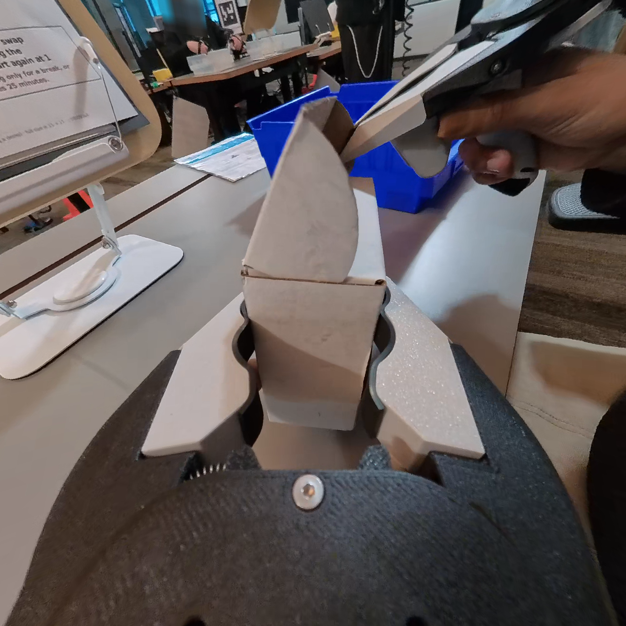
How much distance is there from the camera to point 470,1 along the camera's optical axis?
1.102 meters

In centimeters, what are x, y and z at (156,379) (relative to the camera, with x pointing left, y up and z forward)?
(4.7, -2.0, 7.8)

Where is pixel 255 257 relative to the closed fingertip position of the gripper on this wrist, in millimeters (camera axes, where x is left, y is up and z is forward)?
(20, 5, -61)

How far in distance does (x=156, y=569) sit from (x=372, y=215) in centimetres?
14.2

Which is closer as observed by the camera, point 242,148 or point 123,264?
point 123,264

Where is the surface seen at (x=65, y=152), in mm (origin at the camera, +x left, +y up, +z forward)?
(217, 141, 230)

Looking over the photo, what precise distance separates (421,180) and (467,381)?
300 mm

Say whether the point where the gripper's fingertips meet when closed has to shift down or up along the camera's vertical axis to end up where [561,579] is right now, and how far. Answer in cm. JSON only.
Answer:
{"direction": "down", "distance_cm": 5.8}

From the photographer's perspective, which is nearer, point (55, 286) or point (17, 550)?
point (17, 550)

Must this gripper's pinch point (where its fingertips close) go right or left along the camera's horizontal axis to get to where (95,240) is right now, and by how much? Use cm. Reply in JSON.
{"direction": "left", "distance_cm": 36.7}

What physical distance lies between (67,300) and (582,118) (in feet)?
1.636

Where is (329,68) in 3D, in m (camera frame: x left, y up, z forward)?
(-0.175, 2.598, 2.788)

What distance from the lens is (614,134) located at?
164 mm

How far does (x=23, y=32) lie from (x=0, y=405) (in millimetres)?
318

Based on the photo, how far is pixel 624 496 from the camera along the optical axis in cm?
16.2

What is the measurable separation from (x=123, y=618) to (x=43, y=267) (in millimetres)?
550

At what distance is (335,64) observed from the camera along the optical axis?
109.37 inches

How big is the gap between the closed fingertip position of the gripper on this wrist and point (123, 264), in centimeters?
34.7

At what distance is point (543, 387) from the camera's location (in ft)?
0.829

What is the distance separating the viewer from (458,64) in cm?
15.2

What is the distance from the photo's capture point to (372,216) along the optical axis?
133 millimetres

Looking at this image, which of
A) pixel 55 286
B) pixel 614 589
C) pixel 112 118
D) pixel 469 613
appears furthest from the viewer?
pixel 55 286

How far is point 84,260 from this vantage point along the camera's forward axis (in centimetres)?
39.1

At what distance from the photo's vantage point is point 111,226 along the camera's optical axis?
0.339m

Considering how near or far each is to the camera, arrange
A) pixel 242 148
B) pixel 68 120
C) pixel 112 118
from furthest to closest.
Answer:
pixel 242 148 → pixel 112 118 → pixel 68 120

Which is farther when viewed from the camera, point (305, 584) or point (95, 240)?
point (95, 240)

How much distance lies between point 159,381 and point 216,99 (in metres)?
2.828
